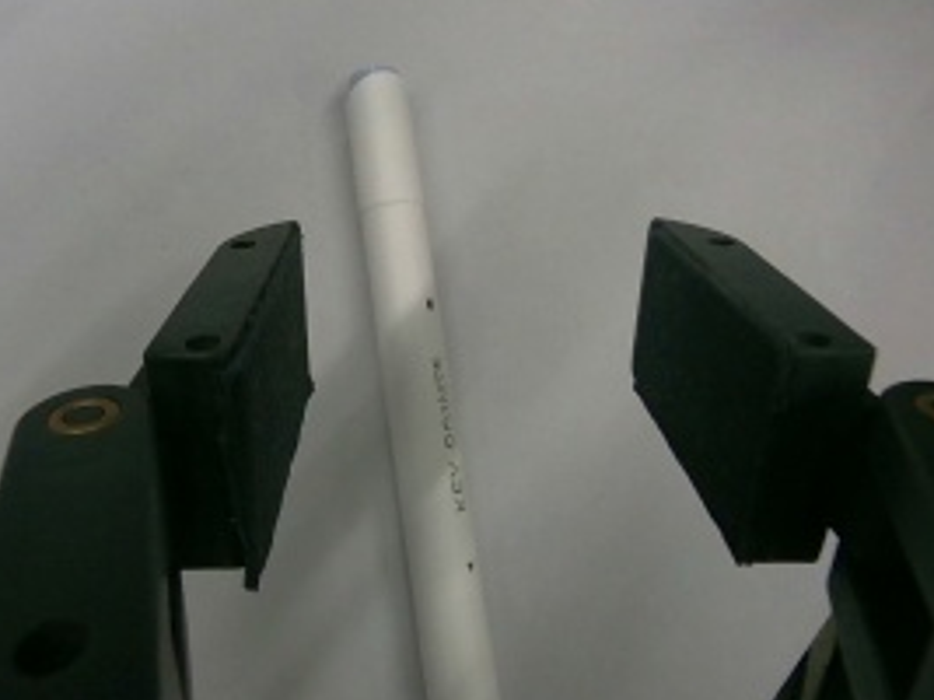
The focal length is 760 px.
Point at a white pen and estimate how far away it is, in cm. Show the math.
Pixel: (425, 439)
Edge pixels: (387, 409), (449, 400)
Apparent span = √((449 − 387)² + (409 − 400)²) = 63 px
True span ≈ 1.2 cm
Depth = focal length × true span / apparent span = 760 × 1.2 / 63 = 14.5 cm
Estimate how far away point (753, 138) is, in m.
0.177
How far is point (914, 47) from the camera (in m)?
0.189
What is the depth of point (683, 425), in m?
0.097
